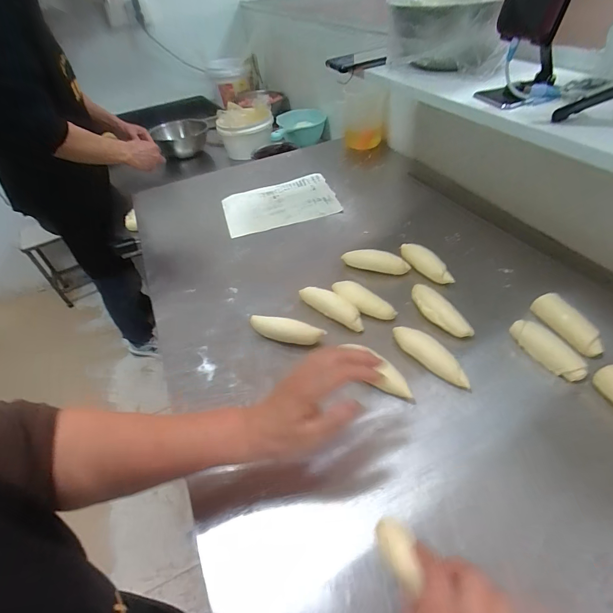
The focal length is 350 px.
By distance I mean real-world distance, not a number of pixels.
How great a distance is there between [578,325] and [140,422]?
532mm

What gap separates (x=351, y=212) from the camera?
756 mm

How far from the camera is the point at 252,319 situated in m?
0.540

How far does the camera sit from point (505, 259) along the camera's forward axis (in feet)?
1.945

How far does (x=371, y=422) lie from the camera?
419mm

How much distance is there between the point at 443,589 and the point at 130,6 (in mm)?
1935

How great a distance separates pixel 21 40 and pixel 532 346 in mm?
1117

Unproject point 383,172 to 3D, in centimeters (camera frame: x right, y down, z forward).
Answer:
(19.6, -34.2, 89.4)

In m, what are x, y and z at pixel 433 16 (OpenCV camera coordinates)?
(0.185, -0.423, 0.512)

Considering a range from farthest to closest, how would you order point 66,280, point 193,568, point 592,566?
1. point 66,280
2. point 193,568
3. point 592,566

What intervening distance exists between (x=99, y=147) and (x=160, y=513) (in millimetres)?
1148

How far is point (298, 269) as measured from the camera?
660mm

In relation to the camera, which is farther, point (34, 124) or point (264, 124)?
point (264, 124)

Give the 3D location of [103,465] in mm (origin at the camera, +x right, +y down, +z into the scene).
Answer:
(-171, 134, 297)

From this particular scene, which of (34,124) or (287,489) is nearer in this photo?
(287,489)

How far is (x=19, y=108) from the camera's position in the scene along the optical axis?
0.780m

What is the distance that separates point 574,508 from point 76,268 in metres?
2.374

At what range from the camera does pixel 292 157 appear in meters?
0.971

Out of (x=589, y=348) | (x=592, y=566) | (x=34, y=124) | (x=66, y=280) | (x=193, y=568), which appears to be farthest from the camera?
(x=66, y=280)

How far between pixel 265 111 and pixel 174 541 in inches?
57.15

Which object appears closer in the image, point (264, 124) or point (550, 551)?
point (550, 551)

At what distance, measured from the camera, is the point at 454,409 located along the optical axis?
428 millimetres

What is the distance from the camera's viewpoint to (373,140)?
972 mm
